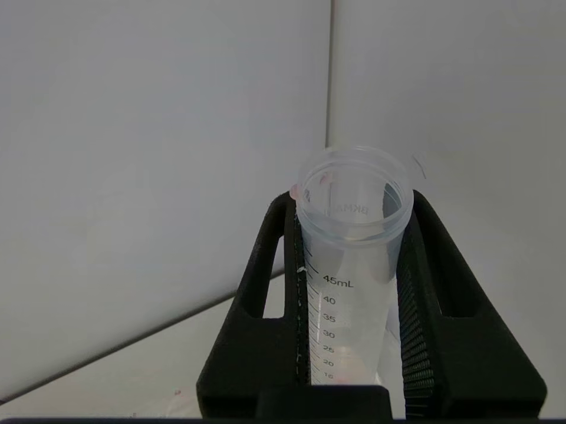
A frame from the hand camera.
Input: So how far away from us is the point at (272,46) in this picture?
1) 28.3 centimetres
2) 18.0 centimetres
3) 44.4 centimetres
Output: 1
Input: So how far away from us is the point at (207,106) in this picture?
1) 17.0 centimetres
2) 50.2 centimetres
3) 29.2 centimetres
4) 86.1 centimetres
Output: 3
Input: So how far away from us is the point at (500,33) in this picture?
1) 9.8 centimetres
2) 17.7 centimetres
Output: 2
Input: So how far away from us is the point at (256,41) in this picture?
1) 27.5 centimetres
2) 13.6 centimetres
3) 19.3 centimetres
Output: 1
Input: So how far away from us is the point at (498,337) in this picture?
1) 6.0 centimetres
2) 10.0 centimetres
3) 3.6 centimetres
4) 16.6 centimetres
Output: 2
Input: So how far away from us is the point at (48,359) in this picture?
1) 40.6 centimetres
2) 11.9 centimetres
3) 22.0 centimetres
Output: 1
